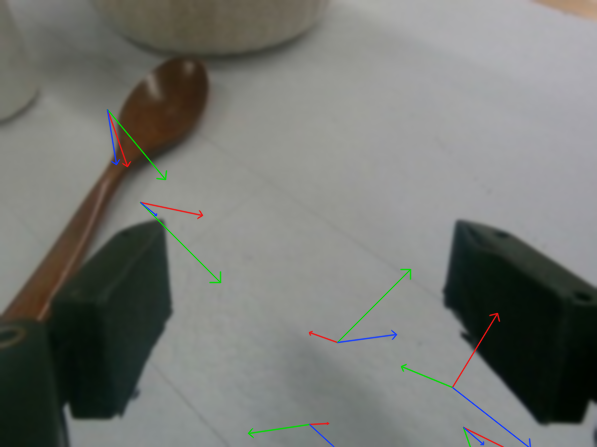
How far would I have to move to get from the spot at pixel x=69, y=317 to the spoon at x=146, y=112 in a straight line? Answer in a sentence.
The direct distance between the spot at pixel x=69, y=317 and the spoon at x=146, y=112 works out to 6.3 inches.
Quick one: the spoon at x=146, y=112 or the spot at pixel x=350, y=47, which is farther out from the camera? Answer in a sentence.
Depth comparison of the spot at pixel x=350, y=47 and the spoon at x=146, y=112: the farther is the spot at pixel x=350, y=47.
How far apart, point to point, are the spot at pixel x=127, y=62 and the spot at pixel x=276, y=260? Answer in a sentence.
The estimated distance from the spot at pixel x=276, y=260 to the spot at pixel x=127, y=62 is 6.6 inches.
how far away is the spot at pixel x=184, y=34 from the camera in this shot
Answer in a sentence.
In camera coordinates, the spot at pixel x=184, y=34 has a depth of 8.7 inches.
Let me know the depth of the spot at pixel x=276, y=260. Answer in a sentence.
The spot at pixel x=276, y=260 is at a depth of 6.7 inches.
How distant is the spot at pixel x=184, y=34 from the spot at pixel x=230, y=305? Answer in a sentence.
Between the spot at pixel x=230, y=305 and the spot at pixel x=184, y=34, the distance is 6.2 inches.
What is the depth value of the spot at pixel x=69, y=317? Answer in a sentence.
The camera sees the spot at pixel x=69, y=317 at a depth of 2.5 inches.
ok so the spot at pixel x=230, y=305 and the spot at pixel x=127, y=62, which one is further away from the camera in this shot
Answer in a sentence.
In terms of distance to the camera, between the spot at pixel x=230, y=305 and the spot at pixel x=127, y=62 the larger belongs to the spot at pixel x=127, y=62.
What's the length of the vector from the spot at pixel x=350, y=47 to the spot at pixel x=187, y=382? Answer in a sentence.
The vector from the spot at pixel x=350, y=47 to the spot at pixel x=187, y=382 has a length of 9.2 inches.
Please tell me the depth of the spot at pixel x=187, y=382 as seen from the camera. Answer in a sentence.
The spot at pixel x=187, y=382 appears at a camera distance of 5.4 inches.
